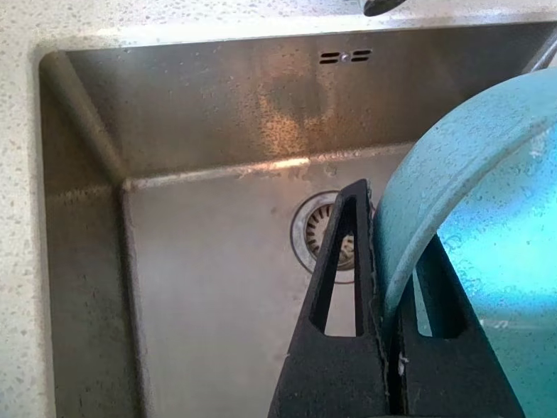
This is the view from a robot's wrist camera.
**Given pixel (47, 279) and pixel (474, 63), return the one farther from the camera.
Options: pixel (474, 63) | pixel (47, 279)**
pixel (474, 63)

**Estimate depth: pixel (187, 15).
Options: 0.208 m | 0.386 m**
0.386 m

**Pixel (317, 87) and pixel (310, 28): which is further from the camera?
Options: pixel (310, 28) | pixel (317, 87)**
pixel (317, 87)

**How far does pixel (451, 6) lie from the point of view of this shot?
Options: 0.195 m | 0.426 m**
0.426 m

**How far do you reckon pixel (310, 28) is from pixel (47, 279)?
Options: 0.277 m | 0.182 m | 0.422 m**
0.277 m

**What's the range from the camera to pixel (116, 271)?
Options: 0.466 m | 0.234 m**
0.466 m

